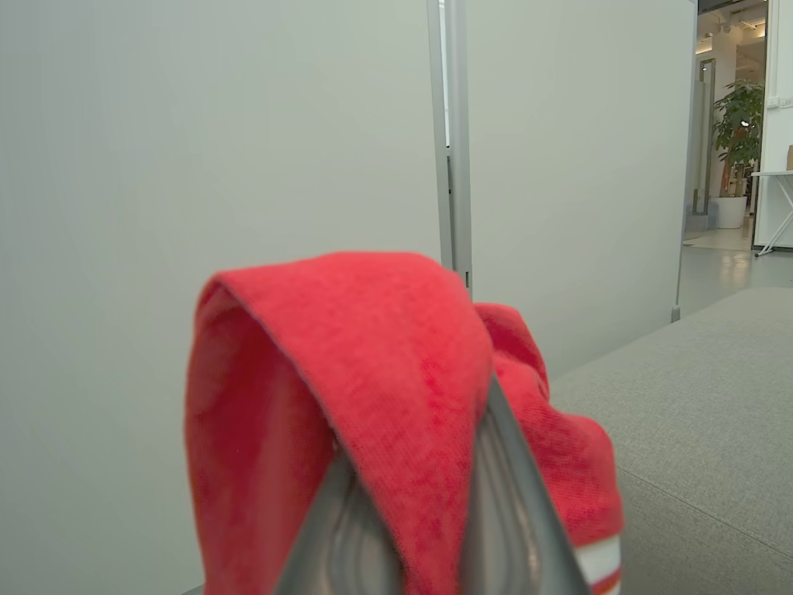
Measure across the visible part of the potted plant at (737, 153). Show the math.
Real size ≈ 154.2 cm
Edge pixels: (736, 227), (739, 80)
Size in pixels = √((739 − 736)² + (227 − 80)²) = 147 px
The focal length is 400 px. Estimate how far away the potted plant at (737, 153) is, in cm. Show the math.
Distance from the camera = focal length × real size ÷ size in pixels = 400 × 154.2 ÷ 147 = 419.6 cm
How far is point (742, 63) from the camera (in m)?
4.021
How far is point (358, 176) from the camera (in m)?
0.680
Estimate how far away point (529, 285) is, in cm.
97.0
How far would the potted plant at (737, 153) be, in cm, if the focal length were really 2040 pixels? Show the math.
Distance from the camera = focal length × real size ÷ size in pixels = 2040 × 154.2 ÷ 147 = 2139.9 cm
